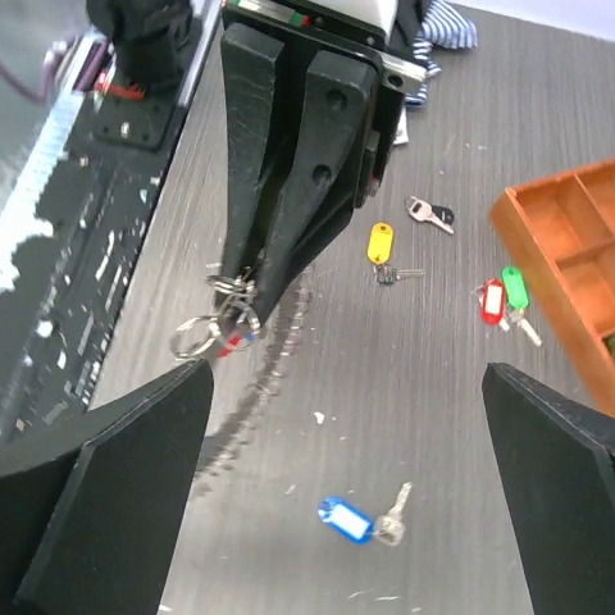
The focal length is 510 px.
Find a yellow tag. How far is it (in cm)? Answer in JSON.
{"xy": [381, 240], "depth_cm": 51.9}
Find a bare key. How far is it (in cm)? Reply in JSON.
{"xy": [420, 210], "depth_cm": 54.1}
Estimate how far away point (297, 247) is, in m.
0.23
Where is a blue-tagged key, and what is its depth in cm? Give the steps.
Position in the image: (336, 511)
Endpoints: (322, 503), (372, 536)
Size in pixels = sqrt((372 - 322)^2 + (536 - 503)^2) = 60 px
True size: about 4.8 cm
Distance = focal length * true size / size in pixels = 510 * 4.8 / 60 = 40.8 cm
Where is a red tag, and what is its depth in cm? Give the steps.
Position in the image: (492, 291)
Endpoints: (493, 279), (493, 324)
Size in pixels = 324 - 279 = 45 px
True size: about 4.8 cm
Distance = focal length * true size / size in pixels = 510 * 4.8 / 45 = 54.4 cm
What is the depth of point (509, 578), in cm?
41.8
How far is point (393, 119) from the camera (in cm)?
21.3
